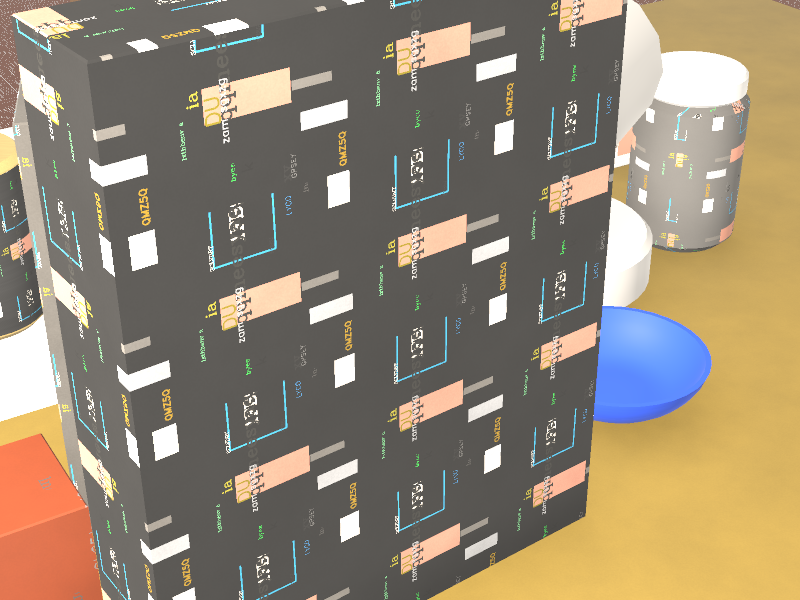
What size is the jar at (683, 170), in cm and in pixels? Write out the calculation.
Real size ≈ 13.3 cm
Opposite edges: (673, 251), (699, 51)
Apparent size = sqrt((699 - 673)^2 + (251 - 51)^2) = 202 px
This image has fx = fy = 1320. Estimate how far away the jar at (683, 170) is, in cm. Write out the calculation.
Depth = focal length * real size / apparent size = 1320 * 13.3 / 202 = 86.9 cm
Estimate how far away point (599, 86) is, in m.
0.528
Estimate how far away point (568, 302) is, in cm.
57.2
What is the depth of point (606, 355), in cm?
76.4
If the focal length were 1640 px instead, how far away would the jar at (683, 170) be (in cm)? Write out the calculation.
Depth = focal length * real size / apparent size = 1640 * 13.3 / 202 = 108.0 cm
